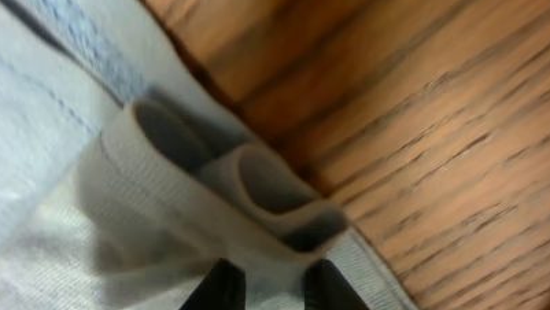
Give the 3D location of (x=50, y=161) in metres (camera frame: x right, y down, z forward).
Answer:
(-0.046, 0.001, 0.090)

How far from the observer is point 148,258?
0.322 feet

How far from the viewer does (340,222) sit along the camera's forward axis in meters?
0.09

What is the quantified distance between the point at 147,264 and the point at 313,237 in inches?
1.45

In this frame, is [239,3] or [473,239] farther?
[473,239]

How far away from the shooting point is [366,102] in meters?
0.08

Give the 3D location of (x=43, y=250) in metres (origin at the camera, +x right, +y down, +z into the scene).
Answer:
(-0.051, 0.021, 0.100)

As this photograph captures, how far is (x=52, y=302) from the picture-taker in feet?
0.35

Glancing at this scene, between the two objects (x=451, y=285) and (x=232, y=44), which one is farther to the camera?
(x=451, y=285)

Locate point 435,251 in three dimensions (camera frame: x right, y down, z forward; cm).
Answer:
(3.5, 2.1, 10.0)

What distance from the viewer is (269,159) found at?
0.282ft

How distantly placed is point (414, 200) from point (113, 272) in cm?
6.8

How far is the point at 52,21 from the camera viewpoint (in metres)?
0.07

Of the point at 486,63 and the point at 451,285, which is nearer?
the point at 486,63

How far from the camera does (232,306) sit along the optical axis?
0.266ft

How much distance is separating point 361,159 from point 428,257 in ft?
0.10

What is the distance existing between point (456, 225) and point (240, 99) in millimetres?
53

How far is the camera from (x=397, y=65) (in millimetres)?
78

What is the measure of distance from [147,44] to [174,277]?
0.172 ft

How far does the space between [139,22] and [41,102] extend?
26mm

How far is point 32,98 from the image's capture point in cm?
8.3
